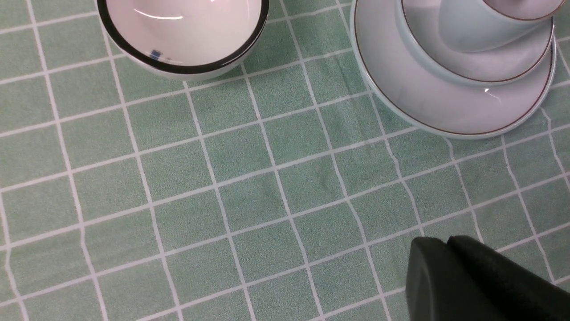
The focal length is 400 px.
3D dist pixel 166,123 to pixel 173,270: 4.3 inches
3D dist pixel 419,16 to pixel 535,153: 6.2 inches
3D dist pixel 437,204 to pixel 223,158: 7.0 inches
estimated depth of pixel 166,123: 12.2 inches
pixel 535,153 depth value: 13.9 inches
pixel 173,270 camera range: 11.4 inches
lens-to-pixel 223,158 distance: 12.2 inches
